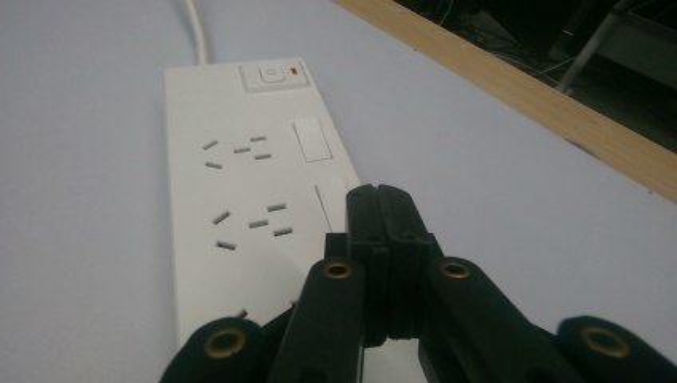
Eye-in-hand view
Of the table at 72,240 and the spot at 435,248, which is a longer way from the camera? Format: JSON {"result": "table at 72,240"}
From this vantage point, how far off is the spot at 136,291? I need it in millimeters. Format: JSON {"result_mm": 148}
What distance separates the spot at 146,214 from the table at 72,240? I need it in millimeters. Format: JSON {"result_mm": 32}
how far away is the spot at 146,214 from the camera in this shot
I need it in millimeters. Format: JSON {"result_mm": 171}
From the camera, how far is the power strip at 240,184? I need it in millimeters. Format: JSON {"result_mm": 158}
